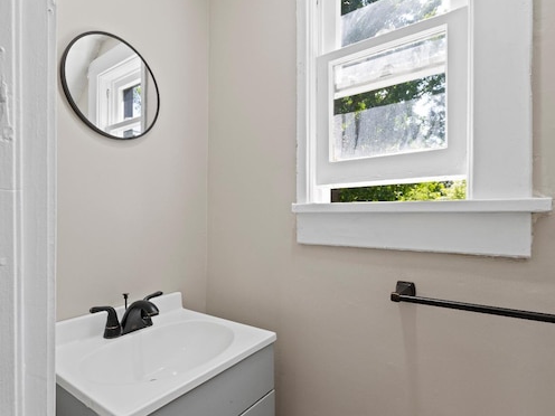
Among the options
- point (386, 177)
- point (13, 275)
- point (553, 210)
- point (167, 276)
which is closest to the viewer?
point (13, 275)

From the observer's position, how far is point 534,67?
83 centimetres

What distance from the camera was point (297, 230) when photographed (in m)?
1.15

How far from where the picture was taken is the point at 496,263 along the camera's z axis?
2.81ft

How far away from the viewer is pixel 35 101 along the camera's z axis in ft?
0.91

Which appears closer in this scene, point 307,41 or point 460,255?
point 460,255

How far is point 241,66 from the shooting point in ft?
4.34

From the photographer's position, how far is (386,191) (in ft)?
3.79

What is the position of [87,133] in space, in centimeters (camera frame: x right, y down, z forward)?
(-63, -25, 101)

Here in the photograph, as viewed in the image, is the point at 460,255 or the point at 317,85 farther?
the point at 317,85

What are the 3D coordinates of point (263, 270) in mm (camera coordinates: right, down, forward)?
(-58, 244, 1238)

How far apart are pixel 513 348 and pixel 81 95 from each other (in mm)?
1430

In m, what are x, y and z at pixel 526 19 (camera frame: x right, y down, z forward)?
(0.59, -0.45, 0.83)

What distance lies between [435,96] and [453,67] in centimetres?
8

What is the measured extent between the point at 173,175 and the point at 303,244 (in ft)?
1.97

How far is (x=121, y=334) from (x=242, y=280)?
49 centimetres

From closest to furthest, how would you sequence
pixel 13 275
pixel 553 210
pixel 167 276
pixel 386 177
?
pixel 13 275 < pixel 553 210 < pixel 386 177 < pixel 167 276

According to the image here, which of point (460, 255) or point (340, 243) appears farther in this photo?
point (340, 243)

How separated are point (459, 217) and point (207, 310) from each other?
1.05 metres

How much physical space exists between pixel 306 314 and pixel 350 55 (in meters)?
0.91

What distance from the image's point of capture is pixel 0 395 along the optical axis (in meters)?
0.24

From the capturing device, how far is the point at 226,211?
1354mm

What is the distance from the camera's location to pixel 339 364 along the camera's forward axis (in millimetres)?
1065
